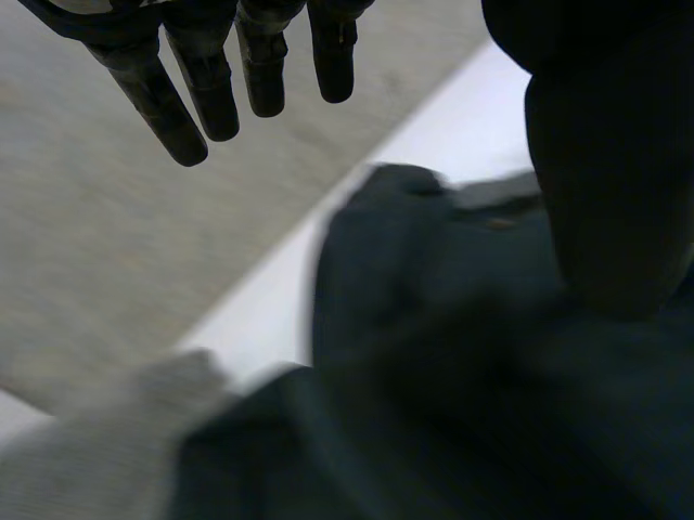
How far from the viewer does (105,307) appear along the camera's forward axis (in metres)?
0.657

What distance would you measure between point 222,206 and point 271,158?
0.113m

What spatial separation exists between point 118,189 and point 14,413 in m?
0.355

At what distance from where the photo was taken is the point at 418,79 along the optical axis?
0.775m

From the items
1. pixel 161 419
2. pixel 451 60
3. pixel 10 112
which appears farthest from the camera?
pixel 451 60

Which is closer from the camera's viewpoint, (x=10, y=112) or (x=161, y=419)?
(x=161, y=419)

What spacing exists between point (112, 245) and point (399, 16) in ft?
1.981

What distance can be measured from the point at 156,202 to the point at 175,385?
0.348 metres

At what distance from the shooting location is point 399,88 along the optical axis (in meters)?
0.764

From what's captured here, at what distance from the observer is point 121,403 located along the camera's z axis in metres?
0.364

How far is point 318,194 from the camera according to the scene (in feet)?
2.486

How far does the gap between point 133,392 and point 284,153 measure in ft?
1.501

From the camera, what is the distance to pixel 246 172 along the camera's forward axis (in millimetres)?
697

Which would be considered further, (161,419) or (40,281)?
(40,281)

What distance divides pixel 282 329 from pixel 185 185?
285 millimetres

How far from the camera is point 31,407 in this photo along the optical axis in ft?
2.062

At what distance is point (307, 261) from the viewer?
654 millimetres

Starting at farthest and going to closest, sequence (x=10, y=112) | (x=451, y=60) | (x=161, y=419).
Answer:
(x=451, y=60)
(x=10, y=112)
(x=161, y=419)

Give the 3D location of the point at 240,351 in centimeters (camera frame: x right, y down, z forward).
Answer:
(-14.8, 12.1, 58.6)

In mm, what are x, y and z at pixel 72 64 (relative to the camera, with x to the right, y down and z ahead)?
(-372, -269, 568)

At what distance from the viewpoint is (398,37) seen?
73.5cm

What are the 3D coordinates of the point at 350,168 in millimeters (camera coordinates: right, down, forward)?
(5, -172, 769)

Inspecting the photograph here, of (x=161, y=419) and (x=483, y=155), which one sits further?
(x=483, y=155)
